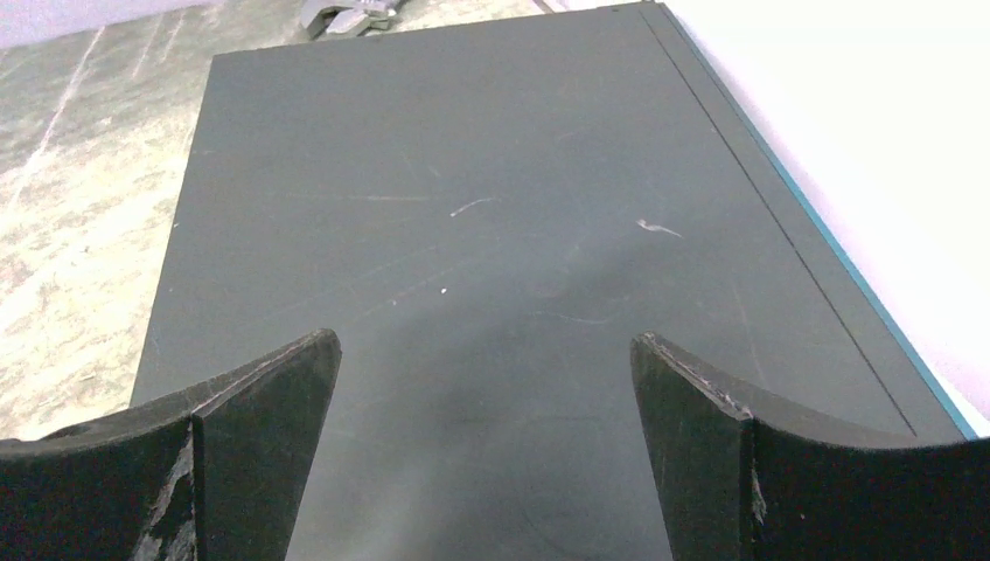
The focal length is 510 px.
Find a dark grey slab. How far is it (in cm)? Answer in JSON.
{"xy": [486, 193], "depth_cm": 23.8}
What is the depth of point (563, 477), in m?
0.164
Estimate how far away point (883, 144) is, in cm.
25.0
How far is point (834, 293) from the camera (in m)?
0.203
